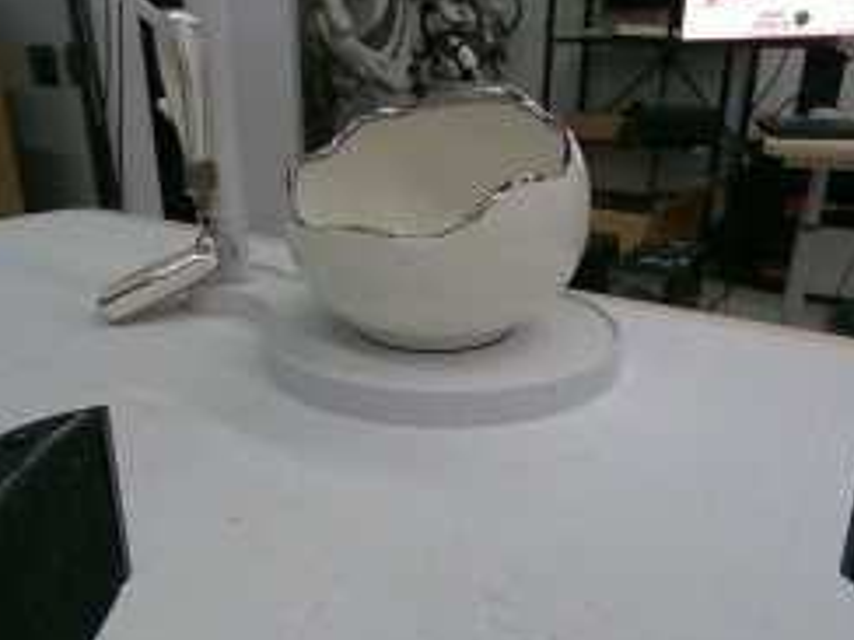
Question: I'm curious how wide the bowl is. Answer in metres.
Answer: 0.122

